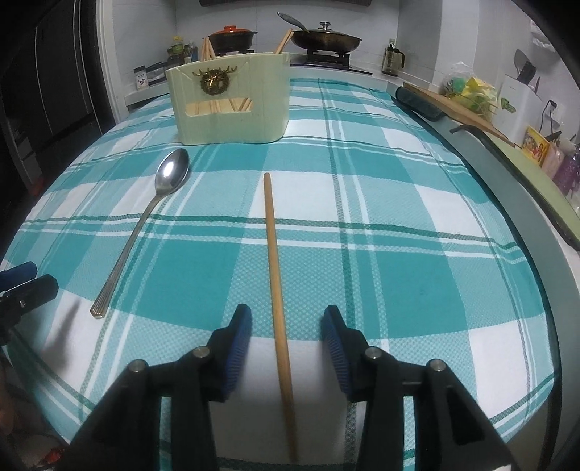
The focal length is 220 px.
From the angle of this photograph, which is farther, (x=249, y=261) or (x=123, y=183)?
(x=123, y=183)

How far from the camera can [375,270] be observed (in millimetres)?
151

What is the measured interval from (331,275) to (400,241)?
0.071 meters

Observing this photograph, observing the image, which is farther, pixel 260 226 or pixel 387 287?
pixel 260 226

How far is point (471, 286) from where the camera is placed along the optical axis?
13.8 centimetres

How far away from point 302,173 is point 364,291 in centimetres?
14.1

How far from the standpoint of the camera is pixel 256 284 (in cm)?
14.5

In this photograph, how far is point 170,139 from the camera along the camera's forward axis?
0.984ft

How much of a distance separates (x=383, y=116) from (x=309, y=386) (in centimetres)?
49.6

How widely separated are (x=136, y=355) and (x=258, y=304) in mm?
90

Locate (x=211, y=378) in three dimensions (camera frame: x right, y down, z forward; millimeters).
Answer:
(-28, 47, 69)

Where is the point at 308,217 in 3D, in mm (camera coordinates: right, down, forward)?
(18, -27, 184)

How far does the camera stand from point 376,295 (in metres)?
0.139

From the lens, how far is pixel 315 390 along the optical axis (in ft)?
0.338

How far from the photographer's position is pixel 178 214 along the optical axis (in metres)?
0.188

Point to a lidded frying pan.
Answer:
(325, 39)

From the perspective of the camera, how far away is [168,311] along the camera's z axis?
0.425 feet

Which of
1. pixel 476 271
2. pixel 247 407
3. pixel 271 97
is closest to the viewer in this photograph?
pixel 247 407
